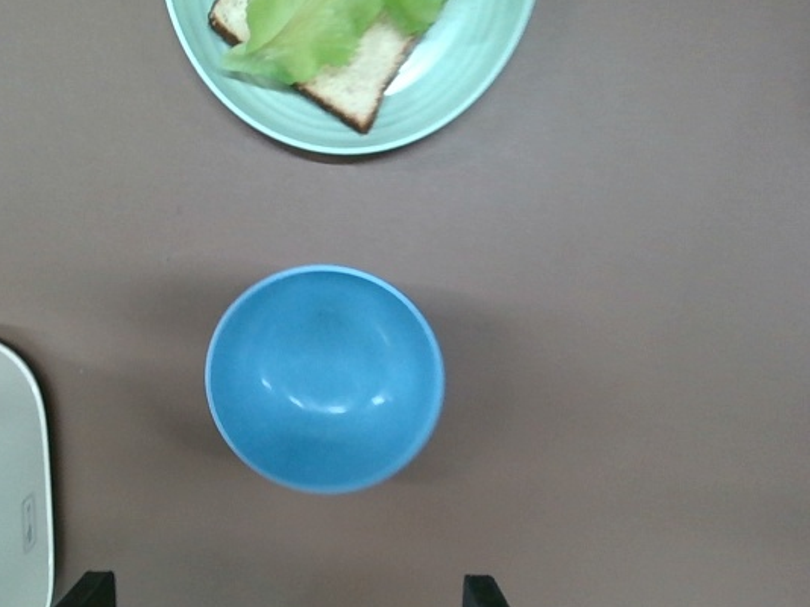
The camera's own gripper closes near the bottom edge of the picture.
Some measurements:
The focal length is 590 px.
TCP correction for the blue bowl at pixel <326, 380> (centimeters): 0.8 right, then 3.3 up
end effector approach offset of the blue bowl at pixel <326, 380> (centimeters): 22.0
